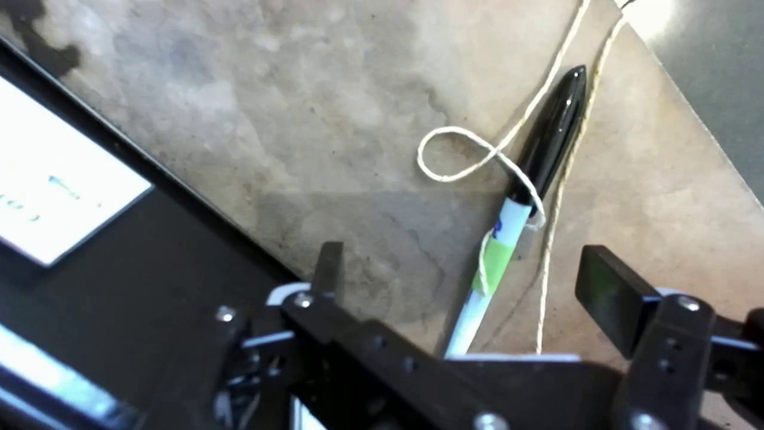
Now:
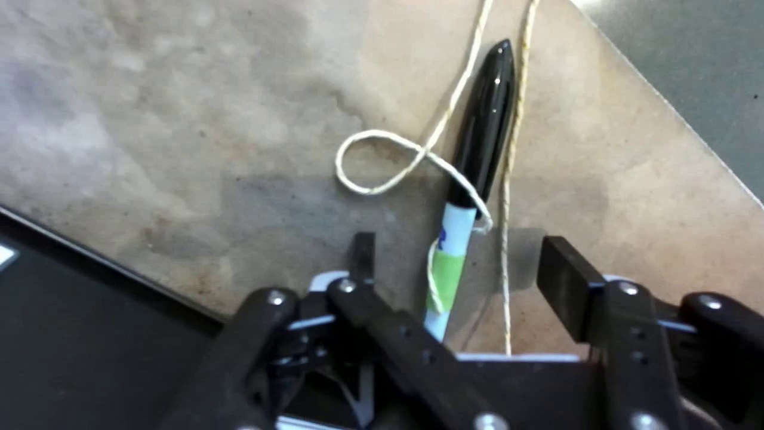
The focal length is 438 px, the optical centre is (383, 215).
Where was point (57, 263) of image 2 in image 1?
[178, 199]
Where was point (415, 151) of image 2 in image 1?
[487, 150]
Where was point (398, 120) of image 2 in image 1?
[477, 121]
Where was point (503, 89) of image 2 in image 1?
[573, 107]
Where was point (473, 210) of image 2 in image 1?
[528, 208]
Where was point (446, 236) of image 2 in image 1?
[502, 227]
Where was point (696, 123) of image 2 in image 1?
[737, 160]
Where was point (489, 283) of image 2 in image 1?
[530, 277]
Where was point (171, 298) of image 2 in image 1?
[257, 246]
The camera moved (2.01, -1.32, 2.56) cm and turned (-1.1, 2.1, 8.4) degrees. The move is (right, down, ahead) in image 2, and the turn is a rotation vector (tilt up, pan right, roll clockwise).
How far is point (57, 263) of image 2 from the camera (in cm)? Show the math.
Same point in image 1: (178, 199)
Lens distortion: small
Without the rotation = (178, 199) rotated by (1.1, -2.1, -8.4) degrees = (157, 222)
Parallax in x = 157 - 57 = 100 px
Pixels from centre = 157 - 383 = -226 px
Depth = (focal length * move right - pixels from centre * move ahead) / parallax = (438 * 2.01 - (-226) * 2.56) / 100 = (880.38 - (-578.56)) / 100 = 1458.94 / 100 = 14.6 cm
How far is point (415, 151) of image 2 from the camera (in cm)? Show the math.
Same point in image 1: (487, 150)
Lens distortion: small
Without the rotation = (487, 150) rotated by (1.1, -2.1, -8.4) degrees = (459, 129)
Parallax in x = 459 - 415 = 44 px
Pixels from centre = 459 - 383 = 76 px
Depth = (focal length * move right - pixels from centre * move ahead) / parallax = (438 * 2.01 - 76 * 2.56) / 44 = (880.38 - 194.56) / 44 = 685.82 / 44 = 15.6 cm
